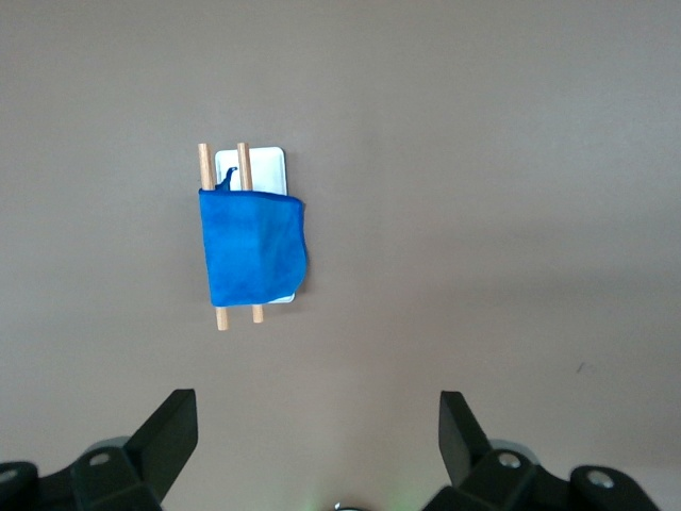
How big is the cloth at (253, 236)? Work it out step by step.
True size ~ 14.9 cm
Edges: (250, 192), (258, 303)
Size in pixels = sqrt((258 - 250)**2 + (303 - 192)**2) = 111 px
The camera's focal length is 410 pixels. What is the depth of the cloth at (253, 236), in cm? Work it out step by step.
Distance = focal length * true size / size in pixels = 410 * 14.9 / 111 = 55.0 cm
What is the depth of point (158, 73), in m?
0.628
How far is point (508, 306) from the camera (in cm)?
64.1
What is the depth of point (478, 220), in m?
0.624
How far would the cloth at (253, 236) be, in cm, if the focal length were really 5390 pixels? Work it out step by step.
Distance = focal length * true size / size in pixels = 5390 * 14.9 / 111 = 723.5 cm
